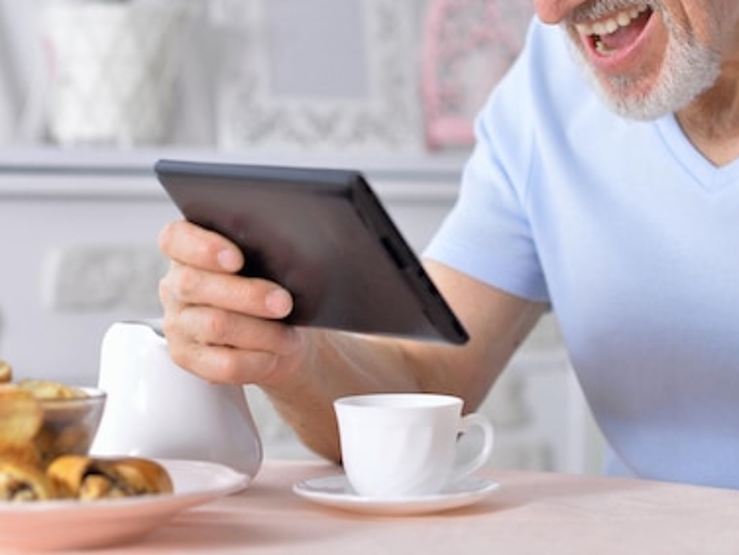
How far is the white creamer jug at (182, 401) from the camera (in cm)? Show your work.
Edges: (90, 449), (263, 449)
Actual size ≈ 10.5 cm
Size in the image = 263 - 90 = 173 px
Focal length ≈ 3050 px
Distance = focal length * actual size / size in the image = 3050 * 10.5 / 173 = 185.1 cm
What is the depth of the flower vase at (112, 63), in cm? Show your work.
Edges: (114, 1), (115, 144)
Actual size ≈ 14.3 cm
Size in the image = sqrt((115 - 114)^2 + (144 - 1)^2) = 143 px
Distance = focal length * actual size / size in the image = 3050 * 14.3 / 143 = 305.0 cm
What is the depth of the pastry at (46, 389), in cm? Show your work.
Edges: (18, 387), (83, 390)
Actual size ≈ 3.6 cm
Size in the image = sqrt((83 - 18)^2 + (390 - 387)^2) = 65 px
Distance = focal length * actual size / size in the image = 3050 * 3.6 / 65 = 168.9 cm
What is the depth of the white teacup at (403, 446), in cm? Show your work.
Edges: (340, 446), (493, 446)
Actual size ≈ 8.9 cm
Size in the image = 493 - 340 = 153 px
Distance = focal length * actual size / size in the image = 3050 * 8.9 / 153 = 177.4 cm
